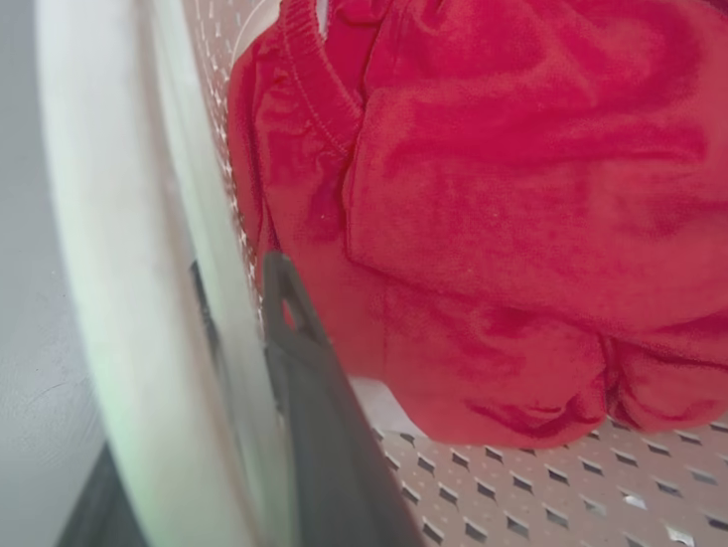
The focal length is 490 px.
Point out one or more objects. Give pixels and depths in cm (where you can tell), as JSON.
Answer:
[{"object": "white side handle", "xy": [97, 222]}, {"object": "crumpled red garment", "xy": [575, 183], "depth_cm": 20.4}]

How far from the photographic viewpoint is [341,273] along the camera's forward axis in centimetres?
23.2

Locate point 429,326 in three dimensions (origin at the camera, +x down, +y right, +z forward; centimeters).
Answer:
(2.4, 2.8, 23.3)

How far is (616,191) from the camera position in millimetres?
209

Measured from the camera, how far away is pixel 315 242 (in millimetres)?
230

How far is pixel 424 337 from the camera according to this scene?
234 mm

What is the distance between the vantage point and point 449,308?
9.12 inches

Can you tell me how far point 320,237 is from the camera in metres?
0.231

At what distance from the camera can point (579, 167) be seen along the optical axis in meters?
0.204

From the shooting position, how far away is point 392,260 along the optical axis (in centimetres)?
22.0
